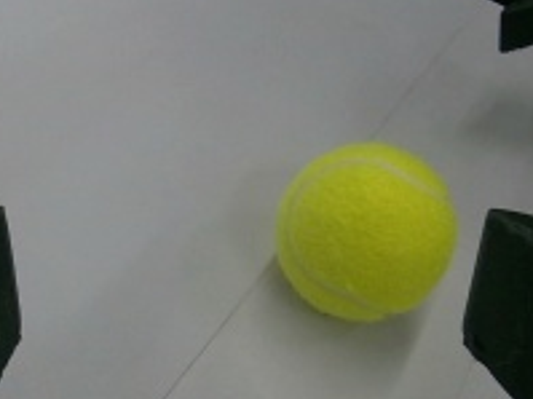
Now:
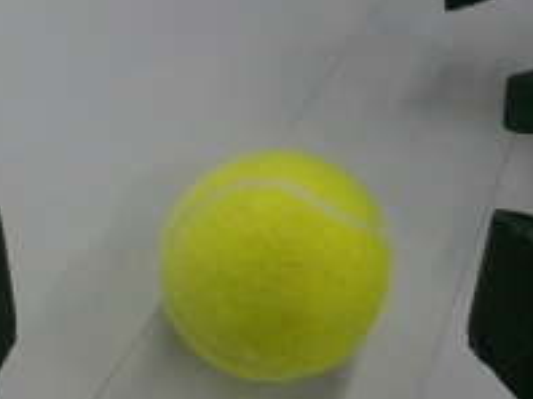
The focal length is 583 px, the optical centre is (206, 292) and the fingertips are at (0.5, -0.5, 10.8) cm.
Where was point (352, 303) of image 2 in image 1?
[430, 252]
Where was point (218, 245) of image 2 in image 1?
[331, 202]
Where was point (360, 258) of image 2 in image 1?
[437, 218]
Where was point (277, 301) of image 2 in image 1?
[375, 244]
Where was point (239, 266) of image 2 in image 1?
[347, 217]
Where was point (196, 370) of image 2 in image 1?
[297, 315]
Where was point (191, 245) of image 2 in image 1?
[309, 204]
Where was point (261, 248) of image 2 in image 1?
[365, 204]
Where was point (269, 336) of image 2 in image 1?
[367, 271]
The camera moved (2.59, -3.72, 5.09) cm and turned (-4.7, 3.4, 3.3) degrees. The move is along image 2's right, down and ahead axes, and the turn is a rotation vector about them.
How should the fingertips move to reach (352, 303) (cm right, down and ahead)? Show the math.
Match in image 1: (430, 252)
Lens distortion: small
Without the rotation = (430, 252) rotated by (4.7, -3.4, -3.3) degrees = (389, 193)
Parallax in y = 193 - 303 = -110 px
Pixels from centre = 193 - 292 = -99 px
Depth = (focal length * move down - pixels from centre * move ahead) / parallax = (583 * (-3.72) - (-99) * 5.09) / (-110) = (-2168.76 - (-503.91)) / (-110) = -1664.85 / (-110) = 15.1 cm
Right of the camera = (x - centre x) * depth / focal length = (352 - 206) * 15.1 / 583 = 3.8 cm
Down from the camera = (y - centre y) * depth / focal length = (303 - 292) * 15.1 / 583 = 0.3 cm
From the fingertips = (right, down, depth) - fingertips = (3.8, 0.3, 15.1) - (0.5, -0.5, 10.8) = (3.3, 0.8, 4.3) cm
Between the fingers? no
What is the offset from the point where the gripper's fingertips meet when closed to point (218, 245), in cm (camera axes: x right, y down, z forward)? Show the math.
Match in image 1: (331, 202)
Lens distortion: small
Without the rotation = (331, 202) rotated by (4.7, -3.4, -3.3) degrees = (290, 147)
Parallax in y = 147 - 245 = -98 px
Pixels from centre = 147 - 292 = -145 px
Depth = (focal length * move down - pixels from centre * move ahead) / parallax = (583 * (-3.72) - (-145) * 5.09) / (-98) = (-2168.76 - (-738.05)) / (-98) = -1430.71 / (-98) = 14.6 cm
Right of the camera = (x - centre x) * depth / focal length = (218 - 206) * 14.6 / 583 = 0.3 cm
Down from the camera = (y - centre y) * depth / focal length = (245 - 292) * 14.6 / 583 = -1.2 cm
From the fingertips = (right, down, depth) - fingertips = (0.3, -1.2, 14.6) - (0.5, -0.5, 10.8) = (-0.2, -0.7, 3.8) cm
Between the fingers? no
